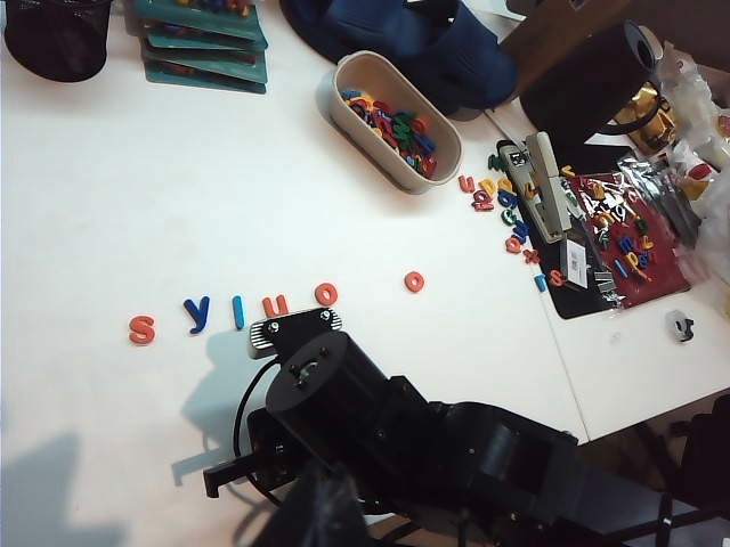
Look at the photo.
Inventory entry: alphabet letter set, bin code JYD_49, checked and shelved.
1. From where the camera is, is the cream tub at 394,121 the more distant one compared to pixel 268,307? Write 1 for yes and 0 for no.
1
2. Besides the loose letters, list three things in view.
Oval tub, stapler, black robot arm
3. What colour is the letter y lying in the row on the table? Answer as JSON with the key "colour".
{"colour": "blue"}
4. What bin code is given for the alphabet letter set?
JYD_49
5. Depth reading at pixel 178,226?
50.1 cm
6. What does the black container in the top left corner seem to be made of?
Metal mesh
